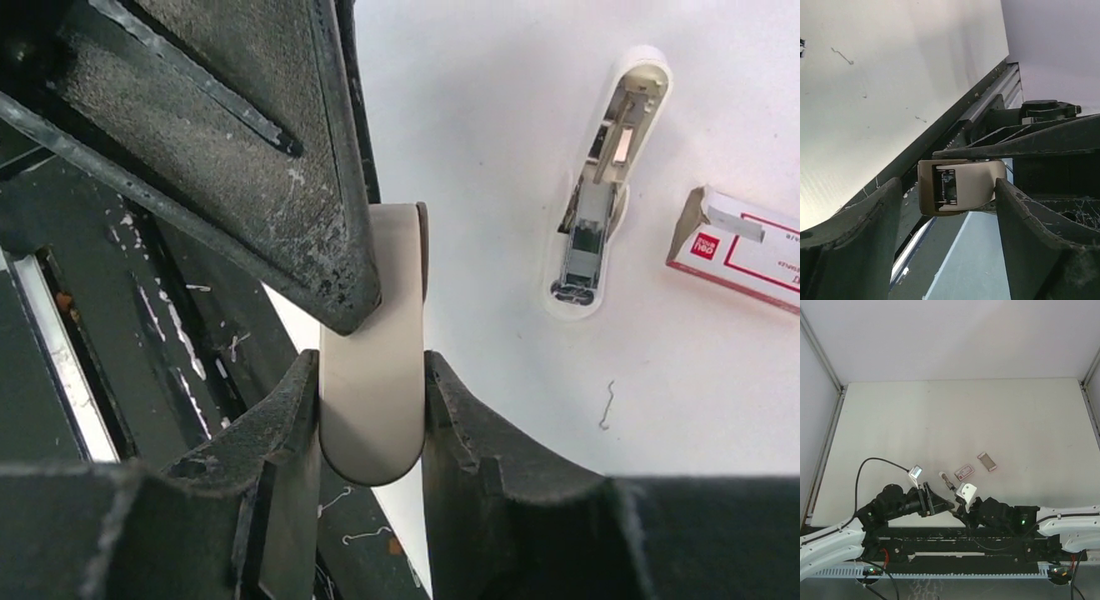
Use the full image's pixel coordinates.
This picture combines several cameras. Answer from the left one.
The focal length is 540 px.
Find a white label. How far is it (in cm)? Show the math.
Pixel: (759, 250)
Endpoints: (745, 293), (774, 213)
Size in pixels = sqrt((774 - 745)**2 + (293 - 213)**2) = 85 px
Real size ~ 3.8 cm
Depth = focal length * real size / size in pixels = 540 * 3.8 / 85 = 24.1 cm
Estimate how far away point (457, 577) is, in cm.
7.3
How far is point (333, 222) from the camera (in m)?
0.101
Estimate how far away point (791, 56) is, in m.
0.275
